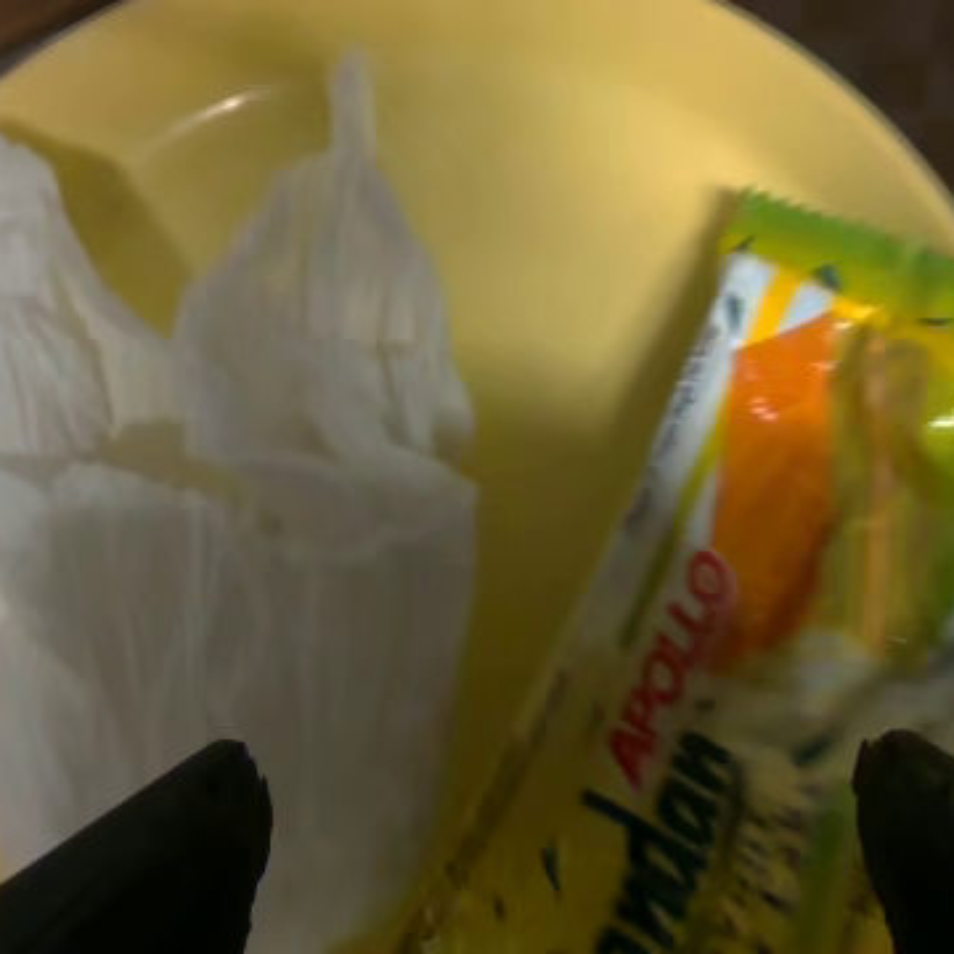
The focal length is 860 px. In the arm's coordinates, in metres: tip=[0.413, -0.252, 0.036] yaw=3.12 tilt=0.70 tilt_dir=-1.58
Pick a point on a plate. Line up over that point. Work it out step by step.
Plate: pixel (584, 115)
Where the gripper would land: (545, 771)
Gap right in the picture: about 0.005 m
Gap up in the picture: about 0.102 m
Picture right, in the arm's axes = (cos(yaw), sin(yaw)) = (cos(3.12), sin(3.12)) = (-1.000, 0.022)
Picture up, in the arm's axes = (-sin(yaw), cos(yaw)) = (-0.022, -1.000)
Move = gap right * picture right + gap up * picture up = 0.005 * (-1.000, 0.022) + 0.102 * (-0.022, -1.000) = (-0.007, -0.102) m
Goal = tip + move = (0.413, -0.252) + (-0.007, -0.102) = (0.406, -0.354) m
Distance to move = sqrt((-0.007)^2 + (-0.102)^2) = 0.102 m
Already lined up (within 0.02 m)? 0.102 >= 0.02, so no
